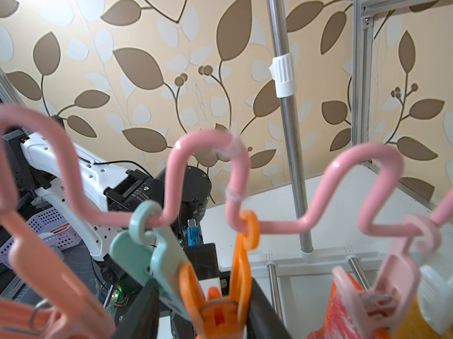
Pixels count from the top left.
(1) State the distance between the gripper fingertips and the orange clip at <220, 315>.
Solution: 0.014 metres.
